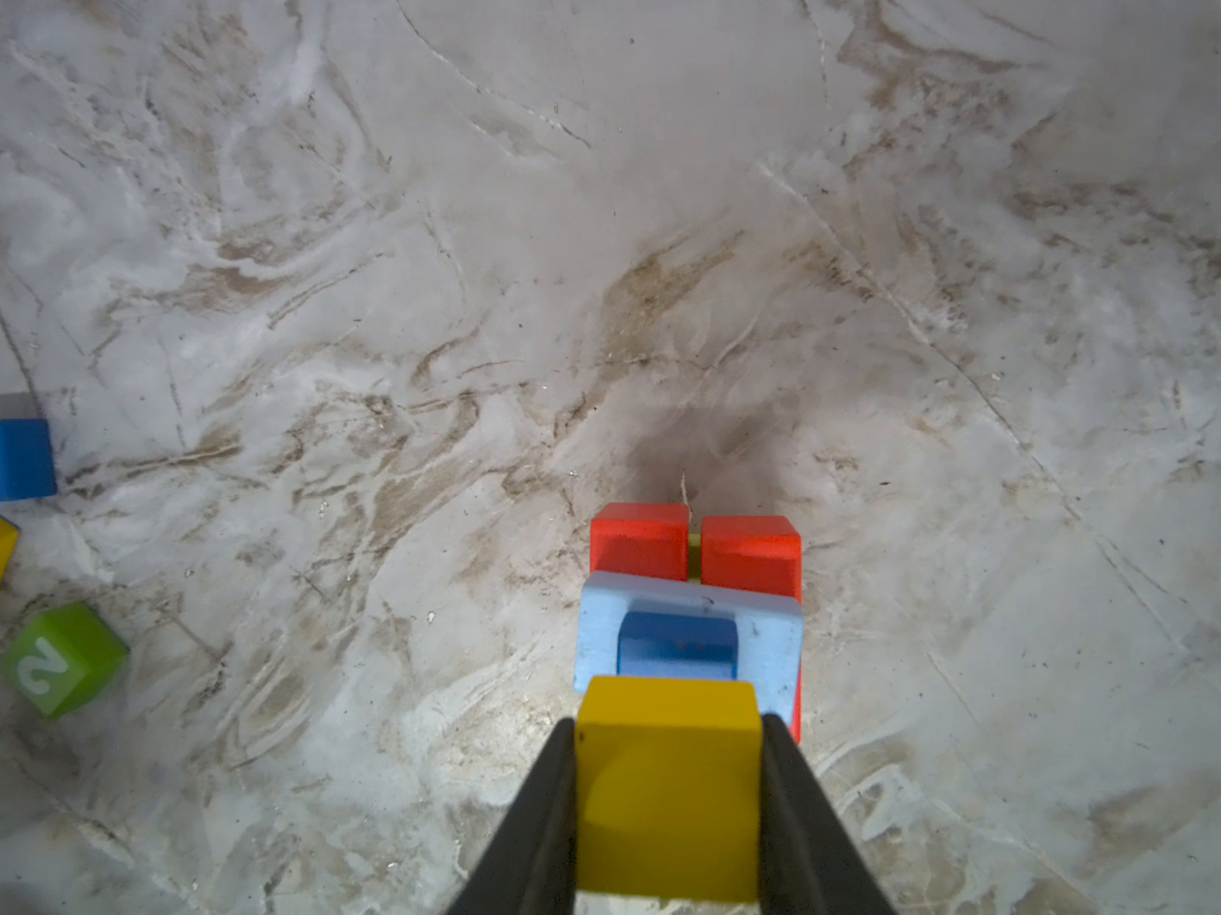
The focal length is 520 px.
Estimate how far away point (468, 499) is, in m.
0.205
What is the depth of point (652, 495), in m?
0.200
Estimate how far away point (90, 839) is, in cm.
22.6
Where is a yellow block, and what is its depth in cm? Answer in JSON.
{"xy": [667, 735], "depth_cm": 8.7}
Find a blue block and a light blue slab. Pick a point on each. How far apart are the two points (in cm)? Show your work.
Blue block: pixel (667, 645), depth ~ 12.9 cm
Light blue slab: pixel (770, 616), depth ~ 13.8 cm
Gap in the image plane ~ 2.8 cm
Depth gap = 13.8 - 12.9 = 0.9 cm
Total distance = sqrt(gap in the image plane**2 + depth gap**2) = sqrt(2.8**2 + 0.9**2) = 2.9 cm
